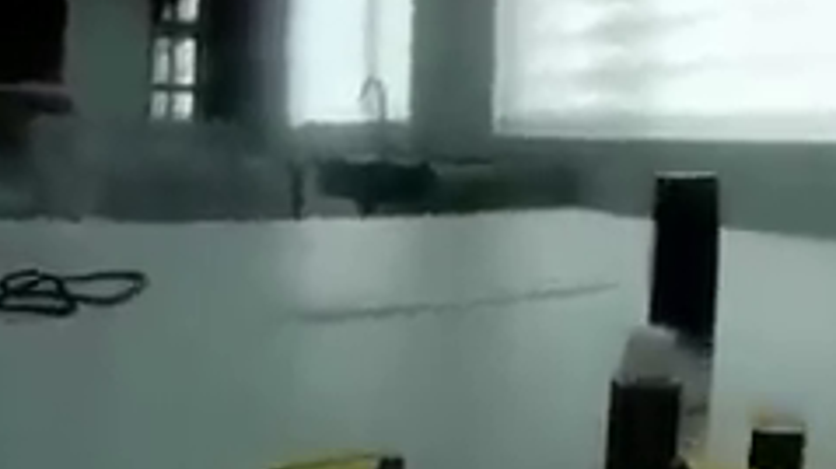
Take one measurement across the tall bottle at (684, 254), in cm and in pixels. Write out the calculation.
Physical size: about 8.0 cm
Endpoints: (682, 333), (688, 172)
Size in the image = sqrt((688 - 682)^2 + (333 - 172)^2) = 161 px
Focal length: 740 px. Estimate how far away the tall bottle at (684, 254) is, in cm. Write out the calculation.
Distance = focal length * physical size / size in the image = 740 * 8.0 / 161 = 36.8 cm
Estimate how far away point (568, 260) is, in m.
0.885
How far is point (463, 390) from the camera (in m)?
0.440
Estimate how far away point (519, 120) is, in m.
2.430
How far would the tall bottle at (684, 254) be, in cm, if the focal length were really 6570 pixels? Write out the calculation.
Distance = focal length * physical size / size in the image = 6570 * 8.0 / 161 = 326.5 cm
